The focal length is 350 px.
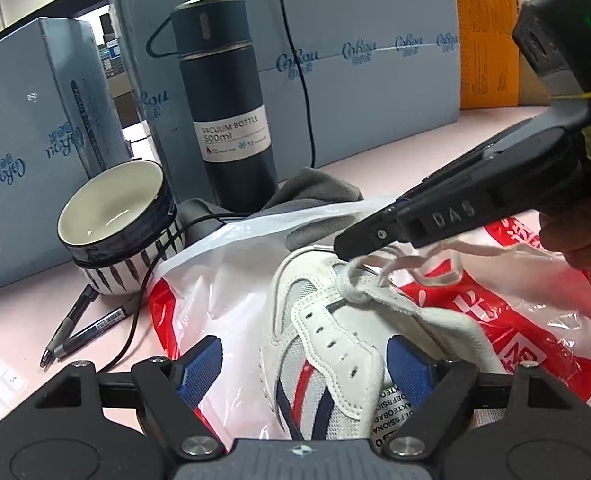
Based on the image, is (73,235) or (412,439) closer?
(412,439)

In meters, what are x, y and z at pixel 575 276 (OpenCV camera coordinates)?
(0.210, 0.025, 0.204)

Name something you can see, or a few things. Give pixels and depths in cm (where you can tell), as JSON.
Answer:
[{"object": "white sneaker", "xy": [330, 351], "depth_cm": 15.2}, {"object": "striped bowl", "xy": [117, 228]}, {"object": "grey cloth", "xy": [315, 185], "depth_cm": 31.0}, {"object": "white lace", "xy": [396, 267]}, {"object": "navy vacuum bottle", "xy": [225, 110], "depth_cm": 28.1}]

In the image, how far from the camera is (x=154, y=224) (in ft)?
0.917

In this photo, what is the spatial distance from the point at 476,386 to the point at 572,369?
13.9 centimetres

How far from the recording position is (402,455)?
0.054 m

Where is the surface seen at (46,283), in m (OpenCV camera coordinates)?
(-0.303, 0.049, 0.351)

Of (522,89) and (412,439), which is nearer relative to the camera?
(412,439)

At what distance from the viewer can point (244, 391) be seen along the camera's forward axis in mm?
201

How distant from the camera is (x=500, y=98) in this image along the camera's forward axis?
1.942ft

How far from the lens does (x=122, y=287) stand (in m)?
0.278

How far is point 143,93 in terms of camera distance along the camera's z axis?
0.311 m

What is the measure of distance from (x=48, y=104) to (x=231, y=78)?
201 mm

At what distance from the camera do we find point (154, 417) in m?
0.067

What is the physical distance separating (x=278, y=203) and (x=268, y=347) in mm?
163

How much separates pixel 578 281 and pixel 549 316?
0.126 ft

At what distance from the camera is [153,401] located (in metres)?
0.074

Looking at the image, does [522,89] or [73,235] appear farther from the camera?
[522,89]
